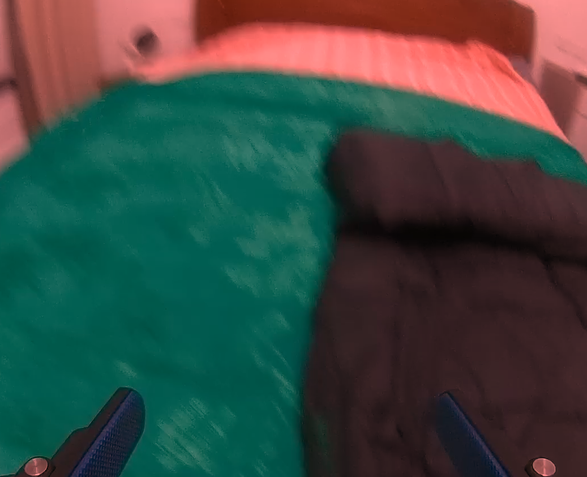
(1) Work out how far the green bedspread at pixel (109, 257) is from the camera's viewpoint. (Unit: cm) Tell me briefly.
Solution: Looks like 29.4 centimeters.
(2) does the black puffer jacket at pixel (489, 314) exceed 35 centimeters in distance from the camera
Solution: No.
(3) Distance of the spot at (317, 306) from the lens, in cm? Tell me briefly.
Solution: That's 24.2 centimeters.
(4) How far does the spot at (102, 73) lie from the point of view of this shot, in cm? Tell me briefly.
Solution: The camera is 167.4 centimeters from the spot at (102, 73).
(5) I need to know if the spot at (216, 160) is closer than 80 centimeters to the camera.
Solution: Yes.
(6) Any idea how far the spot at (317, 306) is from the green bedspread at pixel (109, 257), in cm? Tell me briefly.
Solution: About 19.8 centimeters.
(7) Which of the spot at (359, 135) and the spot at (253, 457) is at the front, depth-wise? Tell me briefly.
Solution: the spot at (253, 457)
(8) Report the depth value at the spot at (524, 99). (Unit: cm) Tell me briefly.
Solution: The depth is 117.7 centimeters.
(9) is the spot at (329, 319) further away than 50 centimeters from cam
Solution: No.
